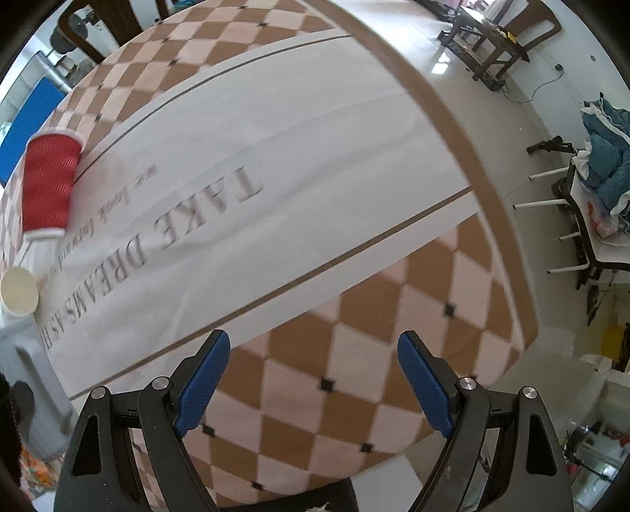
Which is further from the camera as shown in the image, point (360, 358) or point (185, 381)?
point (360, 358)

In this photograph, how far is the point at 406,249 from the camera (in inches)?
6.72

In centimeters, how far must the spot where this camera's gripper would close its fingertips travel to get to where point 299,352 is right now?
4.5

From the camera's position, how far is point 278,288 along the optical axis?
16.6cm

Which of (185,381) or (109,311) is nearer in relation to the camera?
(185,381)

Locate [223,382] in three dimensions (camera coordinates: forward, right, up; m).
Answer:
(0.163, -0.068, -0.088)

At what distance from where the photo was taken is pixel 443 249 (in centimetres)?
17.2

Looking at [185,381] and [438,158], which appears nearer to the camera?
[185,381]

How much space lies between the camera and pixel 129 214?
16.3cm

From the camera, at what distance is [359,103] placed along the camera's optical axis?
6.81 inches

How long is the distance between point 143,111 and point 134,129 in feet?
0.074

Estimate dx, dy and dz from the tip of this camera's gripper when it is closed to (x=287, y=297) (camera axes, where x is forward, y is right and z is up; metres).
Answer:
(0.037, -0.018, 0.016)

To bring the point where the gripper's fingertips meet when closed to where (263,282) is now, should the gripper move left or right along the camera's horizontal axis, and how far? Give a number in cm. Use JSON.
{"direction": "left", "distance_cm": 3.5}

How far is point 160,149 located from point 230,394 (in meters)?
0.215

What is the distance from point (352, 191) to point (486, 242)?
5.06 inches

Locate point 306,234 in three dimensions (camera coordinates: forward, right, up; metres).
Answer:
(0.168, -0.004, 0.023)

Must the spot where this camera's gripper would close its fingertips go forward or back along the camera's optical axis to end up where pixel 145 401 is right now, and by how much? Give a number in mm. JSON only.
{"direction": "back", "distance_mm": 74}

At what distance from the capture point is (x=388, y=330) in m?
0.168

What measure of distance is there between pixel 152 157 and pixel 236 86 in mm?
99

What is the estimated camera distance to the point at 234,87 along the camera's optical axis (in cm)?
16.9

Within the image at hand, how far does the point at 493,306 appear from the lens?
0.173 m

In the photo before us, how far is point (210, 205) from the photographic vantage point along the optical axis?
0.166 meters

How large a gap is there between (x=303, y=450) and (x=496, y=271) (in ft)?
0.758

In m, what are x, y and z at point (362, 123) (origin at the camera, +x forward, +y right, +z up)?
(0.172, 0.042, 0.119)

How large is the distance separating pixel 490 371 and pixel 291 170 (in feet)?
0.832
